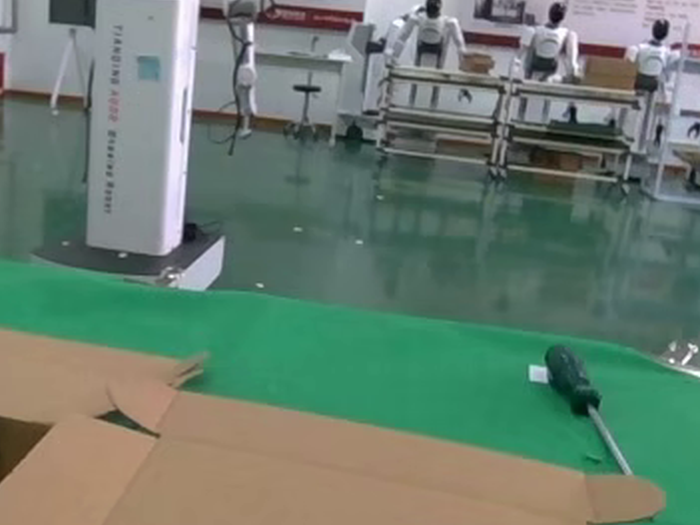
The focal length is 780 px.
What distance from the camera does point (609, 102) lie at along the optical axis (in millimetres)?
6421

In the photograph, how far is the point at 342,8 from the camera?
6649 millimetres

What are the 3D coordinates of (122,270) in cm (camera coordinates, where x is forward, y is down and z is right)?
(240.5, 2.5, -71.6)

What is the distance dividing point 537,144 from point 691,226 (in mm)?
1448

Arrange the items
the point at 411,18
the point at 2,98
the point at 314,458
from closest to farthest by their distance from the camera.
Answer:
the point at 314,458 < the point at 411,18 < the point at 2,98

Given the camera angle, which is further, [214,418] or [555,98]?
[555,98]

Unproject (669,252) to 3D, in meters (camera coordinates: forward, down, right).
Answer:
(4.770, -0.057, 1.856)

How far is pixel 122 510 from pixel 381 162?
19.796ft

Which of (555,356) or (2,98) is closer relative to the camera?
(555,356)

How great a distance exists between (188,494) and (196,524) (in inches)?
0.89

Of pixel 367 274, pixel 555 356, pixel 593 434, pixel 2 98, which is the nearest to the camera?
pixel 593 434

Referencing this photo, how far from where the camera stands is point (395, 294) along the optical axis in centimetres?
349.2

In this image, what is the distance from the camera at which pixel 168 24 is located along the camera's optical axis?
7.889 ft

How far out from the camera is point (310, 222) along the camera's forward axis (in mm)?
4421

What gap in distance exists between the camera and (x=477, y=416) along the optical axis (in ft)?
2.02

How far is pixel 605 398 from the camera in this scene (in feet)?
2.22

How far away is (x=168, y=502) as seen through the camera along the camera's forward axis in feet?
1.20

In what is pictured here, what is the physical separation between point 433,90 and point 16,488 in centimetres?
641.5

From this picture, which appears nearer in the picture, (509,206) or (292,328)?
(292,328)

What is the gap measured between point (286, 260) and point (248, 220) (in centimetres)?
65.7

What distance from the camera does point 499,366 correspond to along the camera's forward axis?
0.72m

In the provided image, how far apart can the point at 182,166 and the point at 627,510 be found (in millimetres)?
2368

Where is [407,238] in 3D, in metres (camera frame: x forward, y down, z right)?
(4.357, -0.130, 0.308)
